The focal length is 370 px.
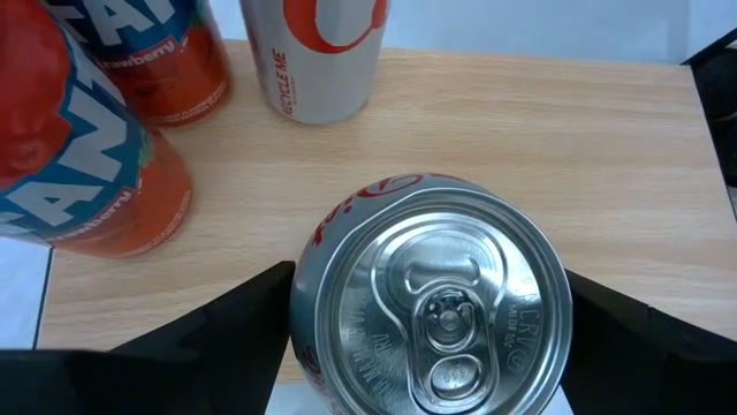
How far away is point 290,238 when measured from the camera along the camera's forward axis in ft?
0.639

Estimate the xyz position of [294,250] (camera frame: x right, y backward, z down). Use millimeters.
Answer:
(-40, -193, 20)

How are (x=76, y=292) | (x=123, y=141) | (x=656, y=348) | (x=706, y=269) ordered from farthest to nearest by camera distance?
(x=706, y=269), (x=76, y=292), (x=123, y=141), (x=656, y=348)

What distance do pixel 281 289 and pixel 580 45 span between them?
1.134 feet

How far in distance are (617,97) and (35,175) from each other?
0.305 meters

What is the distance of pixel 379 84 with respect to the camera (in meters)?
0.225

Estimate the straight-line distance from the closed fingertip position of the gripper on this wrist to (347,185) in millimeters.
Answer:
105

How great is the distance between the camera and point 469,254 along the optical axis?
3.12 inches

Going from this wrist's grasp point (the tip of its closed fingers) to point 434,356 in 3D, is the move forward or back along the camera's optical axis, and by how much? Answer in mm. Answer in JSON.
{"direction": "back", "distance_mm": 32}

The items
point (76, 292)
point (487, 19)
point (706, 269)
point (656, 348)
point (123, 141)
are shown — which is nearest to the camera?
point (656, 348)

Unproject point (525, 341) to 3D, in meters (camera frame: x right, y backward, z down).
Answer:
(0.033, -0.079, 0.028)

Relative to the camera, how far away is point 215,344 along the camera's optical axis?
0.206ft

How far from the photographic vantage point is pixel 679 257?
22.6 centimetres

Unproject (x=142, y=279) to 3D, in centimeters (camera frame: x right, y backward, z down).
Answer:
(-11.2, -18.0, 3.3)

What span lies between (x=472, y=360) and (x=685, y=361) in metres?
0.035

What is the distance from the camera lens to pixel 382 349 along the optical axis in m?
0.077

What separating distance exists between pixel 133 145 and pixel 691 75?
0.351 m

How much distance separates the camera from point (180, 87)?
0.172 metres

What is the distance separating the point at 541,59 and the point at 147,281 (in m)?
0.270

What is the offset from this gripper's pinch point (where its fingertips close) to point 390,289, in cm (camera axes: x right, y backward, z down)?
(-0.6, 3.2, -0.3)

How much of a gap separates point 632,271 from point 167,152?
258 millimetres

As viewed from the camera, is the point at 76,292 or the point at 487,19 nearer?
the point at 76,292

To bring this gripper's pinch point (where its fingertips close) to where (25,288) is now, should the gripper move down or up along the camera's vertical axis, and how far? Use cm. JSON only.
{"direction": "down", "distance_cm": 2.5}

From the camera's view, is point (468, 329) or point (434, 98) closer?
point (468, 329)

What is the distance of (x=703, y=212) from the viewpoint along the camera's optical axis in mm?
237

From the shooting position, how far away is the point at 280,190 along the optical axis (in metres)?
0.200

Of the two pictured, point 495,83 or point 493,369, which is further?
point 495,83
